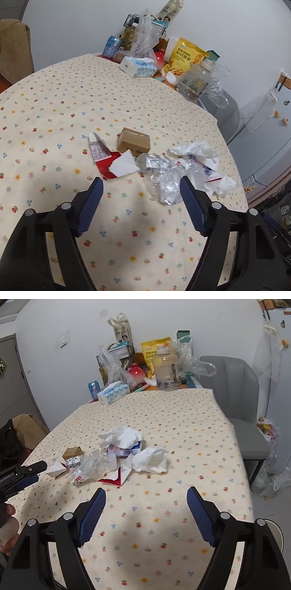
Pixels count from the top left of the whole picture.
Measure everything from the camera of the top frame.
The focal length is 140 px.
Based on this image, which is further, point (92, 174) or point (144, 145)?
point (144, 145)

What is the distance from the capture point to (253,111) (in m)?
1.02

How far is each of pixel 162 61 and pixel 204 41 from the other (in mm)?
458

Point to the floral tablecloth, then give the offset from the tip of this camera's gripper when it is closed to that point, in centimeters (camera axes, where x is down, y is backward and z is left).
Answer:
(51, 125), offset (-6.4, -4.6, 14.1)

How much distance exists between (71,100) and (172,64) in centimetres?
70.5

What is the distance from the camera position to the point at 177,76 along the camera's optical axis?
71.0cm

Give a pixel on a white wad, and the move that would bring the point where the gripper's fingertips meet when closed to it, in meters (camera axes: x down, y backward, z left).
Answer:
(223,186), offset (0.048, -0.103, -0.162)

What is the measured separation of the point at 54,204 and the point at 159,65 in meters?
0.78

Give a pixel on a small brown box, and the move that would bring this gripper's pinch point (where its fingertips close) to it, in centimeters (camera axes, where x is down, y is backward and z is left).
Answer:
(133, 141), offset (-3.8, -7.4, 1.3)

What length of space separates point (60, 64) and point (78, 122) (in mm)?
279

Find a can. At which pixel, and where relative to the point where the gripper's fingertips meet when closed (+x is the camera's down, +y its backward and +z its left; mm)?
(112,46), offset (-500, -381, 146)

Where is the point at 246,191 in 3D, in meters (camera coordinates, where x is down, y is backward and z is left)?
(0.457, -1.025, -0.995)

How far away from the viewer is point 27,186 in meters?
0.11

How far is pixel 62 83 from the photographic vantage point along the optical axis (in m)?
0.26

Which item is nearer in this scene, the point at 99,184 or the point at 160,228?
the point at 99,184

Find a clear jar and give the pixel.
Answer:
(197, 80)

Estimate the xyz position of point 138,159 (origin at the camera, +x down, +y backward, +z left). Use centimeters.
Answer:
(2.1, -20.7, 1.1)

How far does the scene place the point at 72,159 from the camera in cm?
16.4

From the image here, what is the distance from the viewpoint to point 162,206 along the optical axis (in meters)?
0.18

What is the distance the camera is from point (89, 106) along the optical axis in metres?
0.25

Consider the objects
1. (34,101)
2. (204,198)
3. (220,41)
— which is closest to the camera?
(204,198)

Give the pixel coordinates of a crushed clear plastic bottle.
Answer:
[163, 177]

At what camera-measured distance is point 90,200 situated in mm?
82
